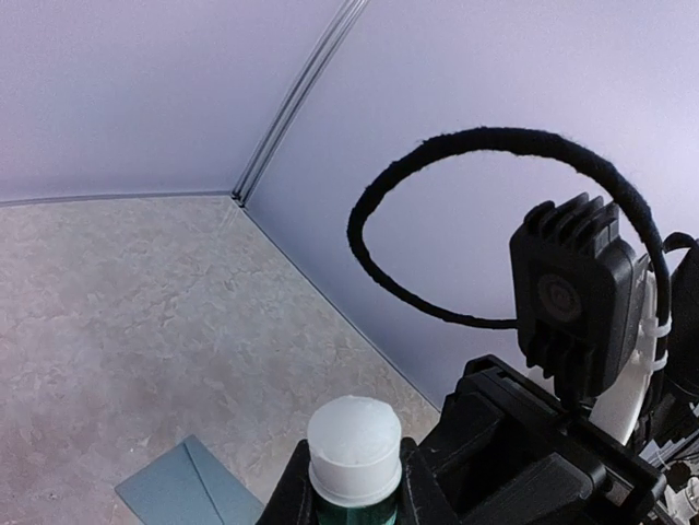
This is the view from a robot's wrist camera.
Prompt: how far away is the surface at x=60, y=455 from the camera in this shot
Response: 24.8 centimetres

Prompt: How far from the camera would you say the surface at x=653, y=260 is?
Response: 8.1 centimetres

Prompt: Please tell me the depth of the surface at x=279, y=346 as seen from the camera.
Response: 54.5 centimetres

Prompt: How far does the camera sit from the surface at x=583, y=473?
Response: 9.1 centimetres

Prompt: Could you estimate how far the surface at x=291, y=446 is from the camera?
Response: 41.8 centimetres

